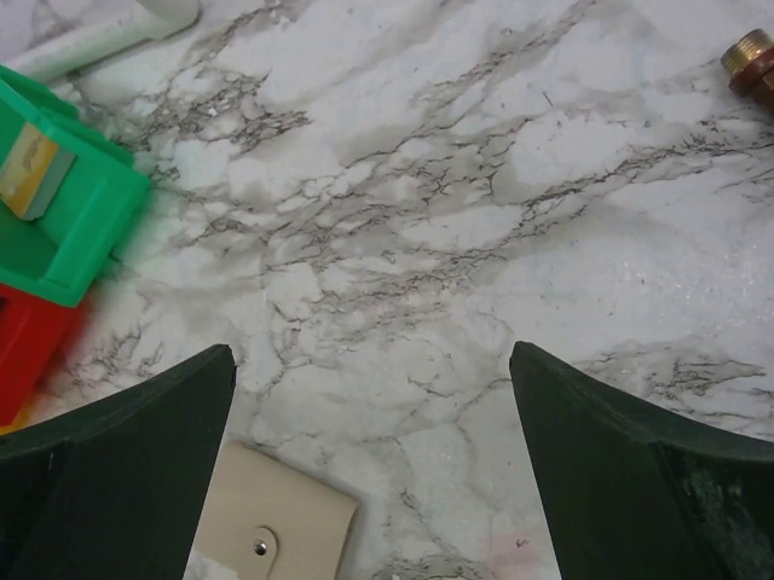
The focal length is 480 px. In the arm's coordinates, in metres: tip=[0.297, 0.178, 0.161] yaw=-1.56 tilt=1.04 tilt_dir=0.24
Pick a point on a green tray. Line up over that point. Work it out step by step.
Green tray: at (36, 266)
Spot straight below the gripper: (469, 352)
Error right in the picture ≈ -0.328 m
Error up in the picture ≈ 0.072 m
Picture right, in the arm's axes = (cos(yaw), sin(yaw)) = (cos(-1.56), sin(-1.56)) = (0.011, -1.000)
Picture up, in the arm's axes = (-sin(yaw), cos(yaw)) = (1.000, 0.011)
Move = error right × picture right + error up × picture up = -0.328 × (0.011, -1.000) + 0.072 × (1.000, 0.011) = (0.068, 0.329) m
New position = tip + move = (0.297, 0.178) + (0.068, 0.329) = (0.365, 0.507) m
Length of the move = √(0.068² + 0.329²) = 0.336 m
Already lined up (within 0.02 m)? 0.336 ≥ 0.02, so no
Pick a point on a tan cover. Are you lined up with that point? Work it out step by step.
Tan cover: at (264, 502)
Spot straight below the gripper: (469, 352)
Error right in the picture ≈ -0.147 m
Error up in the picture ≈ -0.100 m
Picture right, in the arm's axes = (cos(yaw), sin(yaw)) = (cos(-1.56), sin(-1.56)) = (0.011, -1.000)
Picture up, in the arm's axes = (-sin(yaw), cos(yaw)) = (1.000, 0.011)
Move = error right × picture right + error up × picture up = -0.147 × (0.011, -1.000) + (-0.100) × (1.000, 0.011) = (-0.102, 0.146) m
New position = tip + move = (0.297, 0.178) + (-0.102, 0.146) = (0.195, 0.324) m
Length of the move = √((-0.102)² + 0.146²) = 0.178 m
Lined up (within 0.02 m)? 0.178 ≥ 0.02, so no
